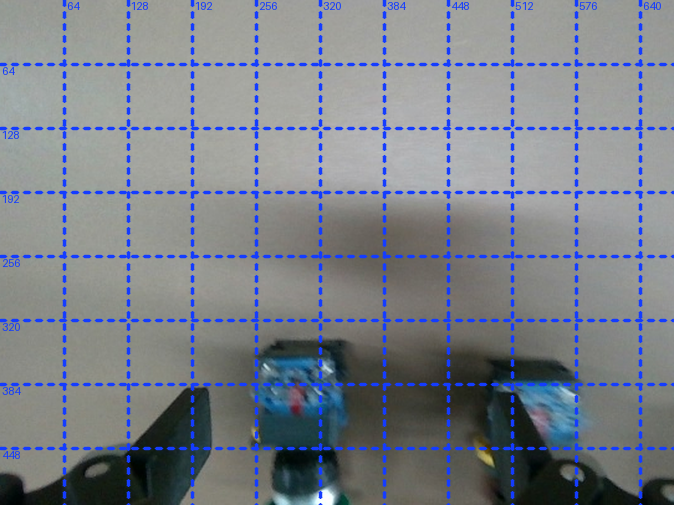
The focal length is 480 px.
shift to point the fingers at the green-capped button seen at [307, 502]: left by 22 mm, then down by 60 mm
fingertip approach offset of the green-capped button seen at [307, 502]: 31 mm
